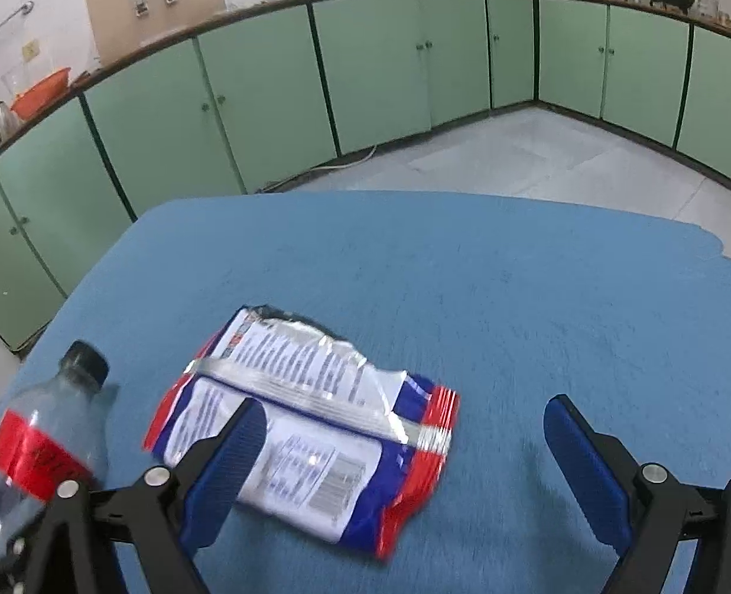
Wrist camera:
At which pixel can you see the snack wrapper, and how far away, in m? (311, 432), 0.13 metres
Please give distance of the spot at (653, 396) from the spot at (645, 304). Report lengths in m. Digits only. 0.05
Checking: how far is the spot at (602, 177) from my camera right now? Report lengths in m. Digits only. 1.18
